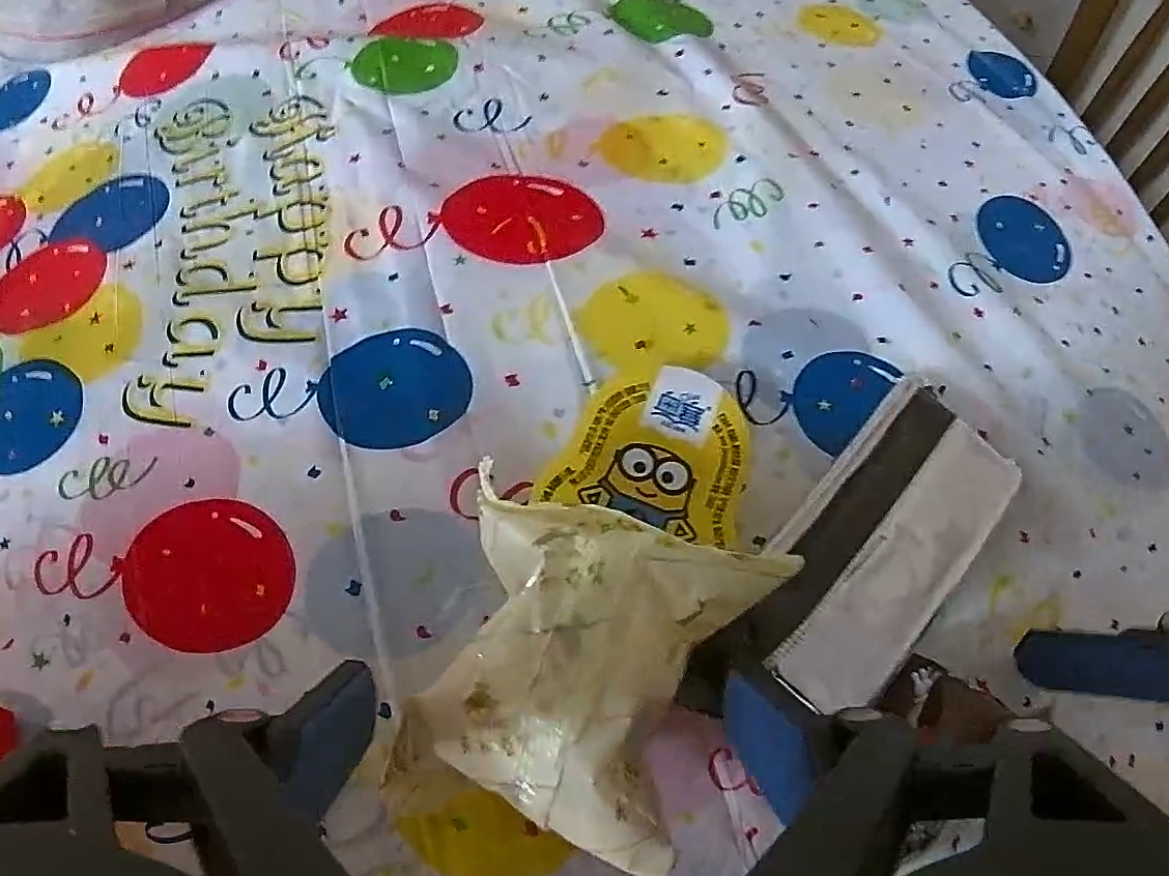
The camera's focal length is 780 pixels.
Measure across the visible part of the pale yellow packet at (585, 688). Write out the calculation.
Actual size ≈ 6.2 cm
Endpoints: (541, 827), (639, 521)
Size in pixels = √((639 − 541)² + (827 − 521)²) = 321 px
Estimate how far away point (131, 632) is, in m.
0.187
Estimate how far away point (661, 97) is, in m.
0.272
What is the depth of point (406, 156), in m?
0.253
